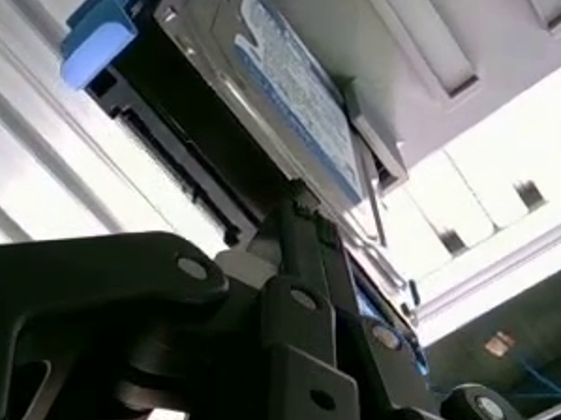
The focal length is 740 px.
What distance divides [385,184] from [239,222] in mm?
129

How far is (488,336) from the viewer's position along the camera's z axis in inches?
53.94

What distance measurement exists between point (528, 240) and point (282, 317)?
268mm

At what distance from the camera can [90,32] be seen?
0.143 metres

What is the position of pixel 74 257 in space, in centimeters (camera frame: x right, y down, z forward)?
(-2.8, 0.7, 10.0)

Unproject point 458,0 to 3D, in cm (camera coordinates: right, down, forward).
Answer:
(6.7, -7.9, 29.5)

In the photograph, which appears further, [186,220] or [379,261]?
[186,220]

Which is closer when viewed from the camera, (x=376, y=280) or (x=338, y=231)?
(x=338, y=231)

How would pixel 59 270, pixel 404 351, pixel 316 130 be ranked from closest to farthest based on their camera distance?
1. pixel 59 270
2. pixel 404 351
3. pixel 316 130

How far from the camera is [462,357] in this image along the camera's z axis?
1392mm

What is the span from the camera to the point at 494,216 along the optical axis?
13.64 inches

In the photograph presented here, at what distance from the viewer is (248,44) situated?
207 millimetres

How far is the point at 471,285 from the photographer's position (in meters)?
0.363

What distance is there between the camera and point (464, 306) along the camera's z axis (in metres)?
0.366

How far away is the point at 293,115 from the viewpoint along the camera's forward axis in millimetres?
200

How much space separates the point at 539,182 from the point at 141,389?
27.2 centimetres

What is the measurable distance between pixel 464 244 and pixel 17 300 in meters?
0.290

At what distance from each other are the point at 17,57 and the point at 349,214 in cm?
18.8

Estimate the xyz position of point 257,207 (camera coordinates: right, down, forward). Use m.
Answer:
(-0.005, 0.000, 0.170)

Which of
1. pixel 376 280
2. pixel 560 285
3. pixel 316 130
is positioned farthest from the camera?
pixel 560 285

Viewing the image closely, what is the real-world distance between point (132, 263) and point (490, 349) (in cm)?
136.7

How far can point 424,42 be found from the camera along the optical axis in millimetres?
296

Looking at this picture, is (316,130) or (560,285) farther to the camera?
(560,285)
